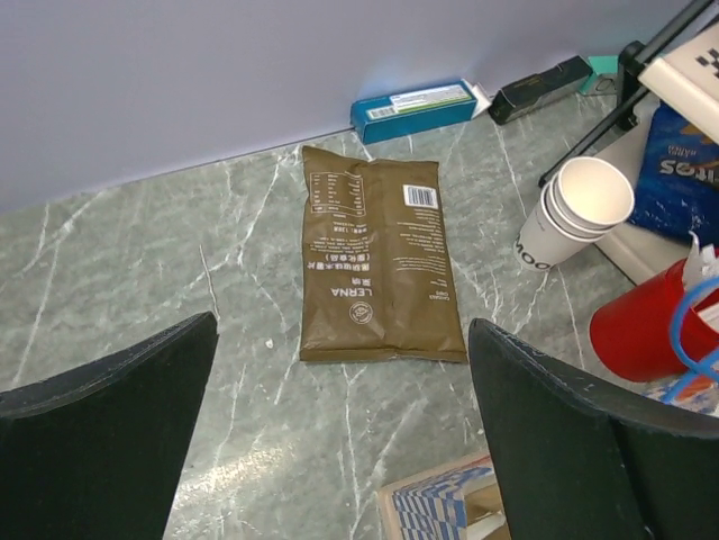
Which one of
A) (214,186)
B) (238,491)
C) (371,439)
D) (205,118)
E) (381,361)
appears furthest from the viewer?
(214,186)

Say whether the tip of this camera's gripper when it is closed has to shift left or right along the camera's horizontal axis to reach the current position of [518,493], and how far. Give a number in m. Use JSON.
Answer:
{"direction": "right", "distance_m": 0.043}

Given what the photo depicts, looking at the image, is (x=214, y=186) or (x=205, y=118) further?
(x=214, y=186)

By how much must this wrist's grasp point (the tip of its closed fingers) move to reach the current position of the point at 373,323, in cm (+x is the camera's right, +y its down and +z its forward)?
(2.4, 4.0, 35.3)

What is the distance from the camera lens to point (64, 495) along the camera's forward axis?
0.242 ft

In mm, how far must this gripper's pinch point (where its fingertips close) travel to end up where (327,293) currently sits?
364

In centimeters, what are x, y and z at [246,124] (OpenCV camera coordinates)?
(-14.9, -19.9, 58.7)

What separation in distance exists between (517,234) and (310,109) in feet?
1.105

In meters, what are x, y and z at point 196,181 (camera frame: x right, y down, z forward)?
(-0.219, -0.123, 0.591)

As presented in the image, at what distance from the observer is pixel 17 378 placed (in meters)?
0.462

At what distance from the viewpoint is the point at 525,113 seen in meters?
0.707

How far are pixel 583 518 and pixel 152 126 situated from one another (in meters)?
0.582

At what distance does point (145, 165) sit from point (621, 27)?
788 mm

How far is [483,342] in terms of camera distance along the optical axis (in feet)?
0.428

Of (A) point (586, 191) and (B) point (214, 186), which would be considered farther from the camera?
(B) point (214, 186)

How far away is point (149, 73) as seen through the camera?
18.50 inches

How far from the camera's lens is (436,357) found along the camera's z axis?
509 mm

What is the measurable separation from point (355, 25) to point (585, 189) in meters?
0.331

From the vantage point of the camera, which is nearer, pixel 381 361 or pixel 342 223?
pixel 381 361

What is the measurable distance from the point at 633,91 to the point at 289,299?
0.513m

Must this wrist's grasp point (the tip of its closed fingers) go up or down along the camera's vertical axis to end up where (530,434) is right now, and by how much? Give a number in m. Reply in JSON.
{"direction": "down", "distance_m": 0.017}

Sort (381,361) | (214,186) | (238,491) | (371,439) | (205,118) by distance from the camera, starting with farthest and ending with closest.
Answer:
(214,186) → (205,118) → (381,361) → (371,439) → (238,491)

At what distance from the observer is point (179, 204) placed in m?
0.573

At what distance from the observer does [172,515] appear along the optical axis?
424 millimetres

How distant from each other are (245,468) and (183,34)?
0.451 meters

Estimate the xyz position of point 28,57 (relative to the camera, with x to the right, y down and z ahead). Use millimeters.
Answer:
(-309, -201, 409)

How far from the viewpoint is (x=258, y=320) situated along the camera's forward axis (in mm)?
518
